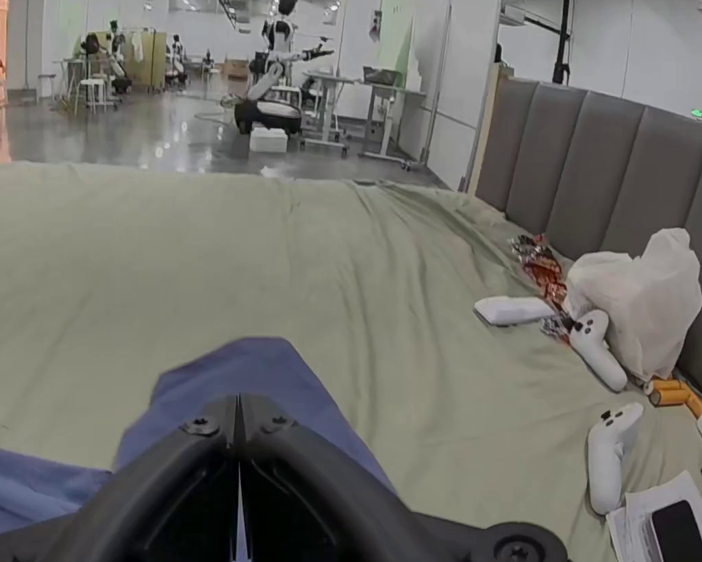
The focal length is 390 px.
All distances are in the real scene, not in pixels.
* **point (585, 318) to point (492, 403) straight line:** 250 millimeters
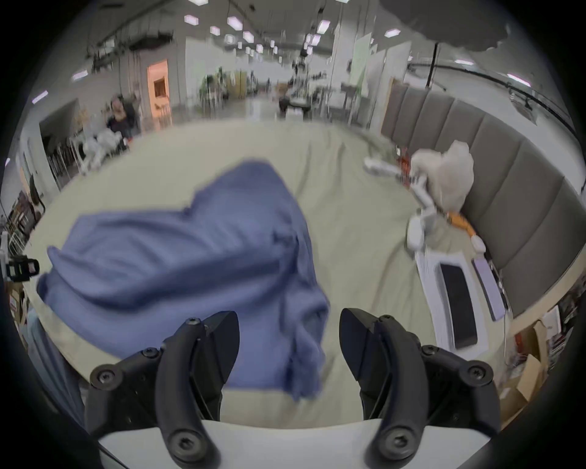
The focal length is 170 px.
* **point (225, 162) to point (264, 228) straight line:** 283 millimeters
